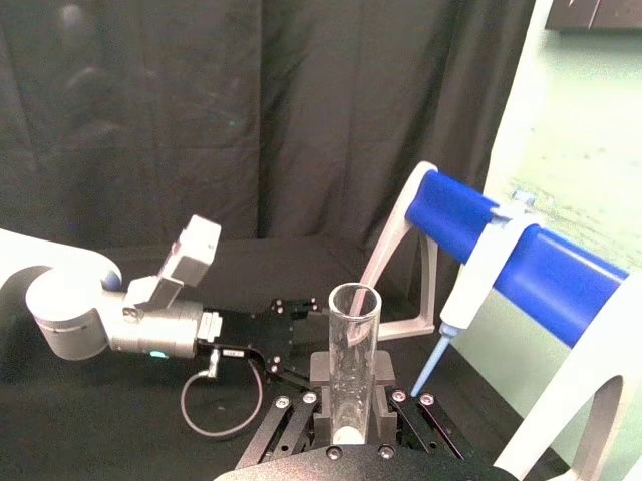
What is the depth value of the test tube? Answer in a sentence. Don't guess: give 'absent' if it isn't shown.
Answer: From the lens, the test tube is about 12.8cm away.
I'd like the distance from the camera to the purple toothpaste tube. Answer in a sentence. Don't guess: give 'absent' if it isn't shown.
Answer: absent
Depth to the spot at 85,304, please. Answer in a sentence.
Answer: The estimated depth of the spot at 85,304 from the camera is 35.3cm.
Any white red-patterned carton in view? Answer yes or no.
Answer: no
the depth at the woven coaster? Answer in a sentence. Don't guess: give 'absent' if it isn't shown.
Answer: absent
